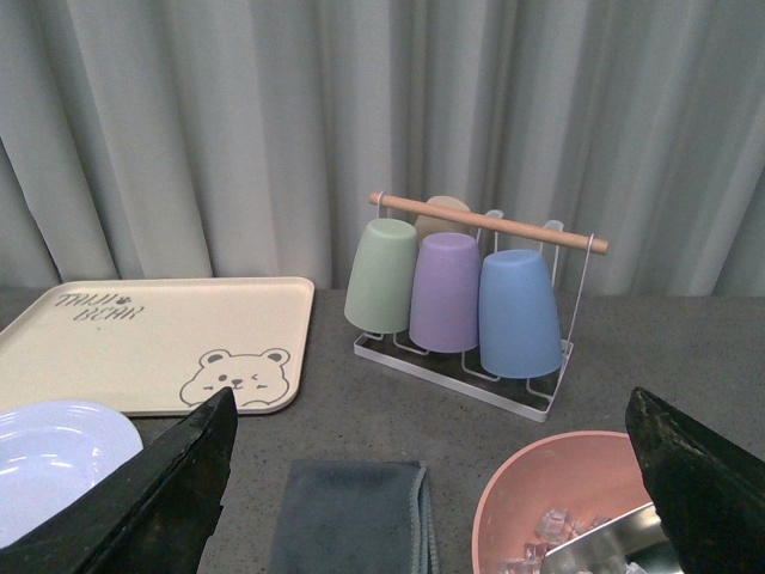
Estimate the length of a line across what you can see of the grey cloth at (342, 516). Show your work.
Physical size ≈ 12.4 cm
Edge pixels: (279, 516), (432, 516)
Size in the image = 432 − 279 = 153 px
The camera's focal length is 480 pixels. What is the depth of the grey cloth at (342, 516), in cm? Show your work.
Depth = focal length × physical size ÷ size in the image = 480 × 12.4 ÷ 153 = 38.9 cm
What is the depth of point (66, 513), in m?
0.065
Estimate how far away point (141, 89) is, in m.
0.571
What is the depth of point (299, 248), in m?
0.693
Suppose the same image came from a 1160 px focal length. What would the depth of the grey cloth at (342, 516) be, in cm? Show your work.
Depth = focal length × physical size ÷ size in the image = 1160 × 12.4 ÷ 153 = 94.0 cm
